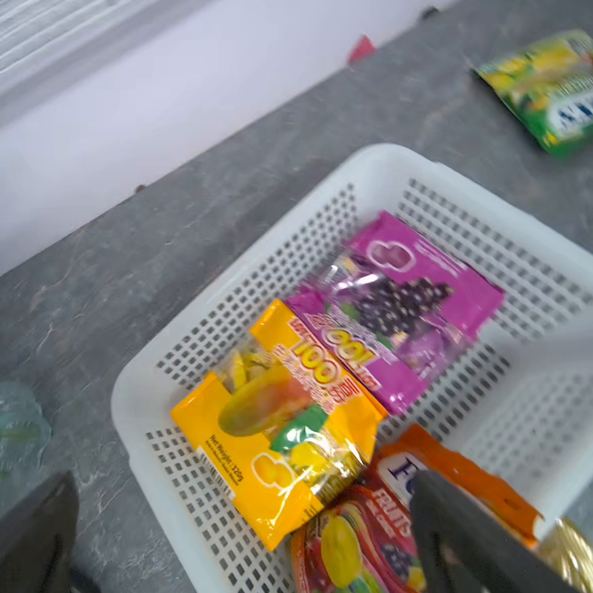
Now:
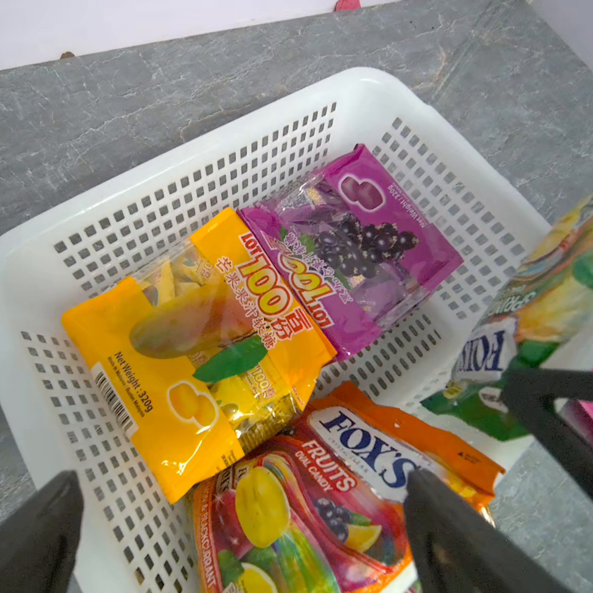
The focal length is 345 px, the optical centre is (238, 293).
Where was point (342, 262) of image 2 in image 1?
[382, 324]
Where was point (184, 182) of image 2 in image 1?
[237, 291]
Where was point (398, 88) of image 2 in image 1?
[406, 155]
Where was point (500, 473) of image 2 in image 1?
[540, 518]
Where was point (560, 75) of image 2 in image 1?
out of view
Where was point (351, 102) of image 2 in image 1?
[366, 178]
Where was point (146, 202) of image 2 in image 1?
[212, 314]
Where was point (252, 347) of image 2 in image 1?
[314, 415]
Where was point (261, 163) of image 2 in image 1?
[297, 252]
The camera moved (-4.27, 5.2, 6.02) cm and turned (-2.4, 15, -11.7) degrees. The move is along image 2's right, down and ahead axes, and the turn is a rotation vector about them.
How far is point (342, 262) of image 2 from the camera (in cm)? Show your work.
In image 1: (382, 324)
Lens distortion: small
Corrected for the turn = (382, 324) rotated by (2.4, -15, 11.7) degrees = (278, 326)
Shift in x = 278 - 342 = -64 px
Pixels from centre = 278 - 238 = 40 px
Depth = (focal length * move right - pixels from centre * move ahead) / shift = (345 * (-4.27) - 40 * 6.02) / (-64) = (-1473.15 - 240.8) / (-64) = -1713.95 / (-64) = 26.8 cm
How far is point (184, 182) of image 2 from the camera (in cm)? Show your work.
In image 1: (237, 291)
Lens distortion: small, but non-square pixels can throw off triangulation
Depth by eye ≈ 25.5 cm
